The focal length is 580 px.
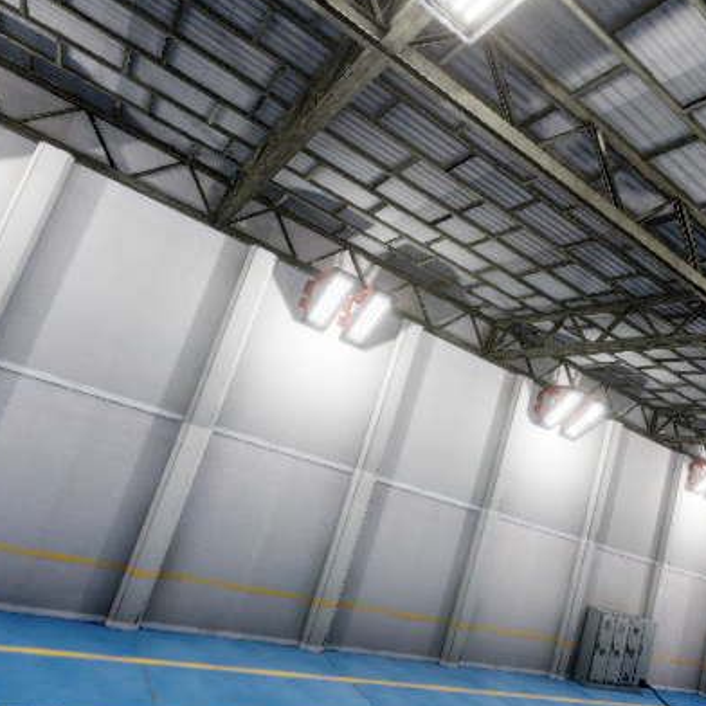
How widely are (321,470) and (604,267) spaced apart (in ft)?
25.0

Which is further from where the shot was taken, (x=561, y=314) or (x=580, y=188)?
(x=561, y=314)

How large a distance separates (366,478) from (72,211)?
26.4ft

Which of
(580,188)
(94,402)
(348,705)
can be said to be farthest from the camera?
(94,402)

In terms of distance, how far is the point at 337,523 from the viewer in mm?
13526

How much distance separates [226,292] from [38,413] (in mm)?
4084

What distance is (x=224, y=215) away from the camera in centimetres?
1189

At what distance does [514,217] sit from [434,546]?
28.6ft

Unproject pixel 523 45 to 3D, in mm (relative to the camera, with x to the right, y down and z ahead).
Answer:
(2016, -3566, 6671)

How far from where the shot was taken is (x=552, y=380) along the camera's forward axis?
16665mm

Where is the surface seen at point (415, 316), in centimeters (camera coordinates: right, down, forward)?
(168, -93, 1481)

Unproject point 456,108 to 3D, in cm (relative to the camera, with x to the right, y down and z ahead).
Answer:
(117, -266, 634)

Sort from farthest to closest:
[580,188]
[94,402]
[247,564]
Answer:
[247,564] > [94,402] > [580,188]

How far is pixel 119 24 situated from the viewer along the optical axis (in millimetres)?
9308

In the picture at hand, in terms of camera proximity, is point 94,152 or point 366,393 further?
point 366,393

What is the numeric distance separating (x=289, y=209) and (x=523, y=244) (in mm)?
5405

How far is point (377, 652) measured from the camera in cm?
1376

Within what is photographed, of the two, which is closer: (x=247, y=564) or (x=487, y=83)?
(x=487, y=83)

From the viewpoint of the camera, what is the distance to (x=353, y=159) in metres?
10.5

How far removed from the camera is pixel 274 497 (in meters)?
13.0

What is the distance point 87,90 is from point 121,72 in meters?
1.58

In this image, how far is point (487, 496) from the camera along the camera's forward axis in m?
15.2

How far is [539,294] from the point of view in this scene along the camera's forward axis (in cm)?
1293
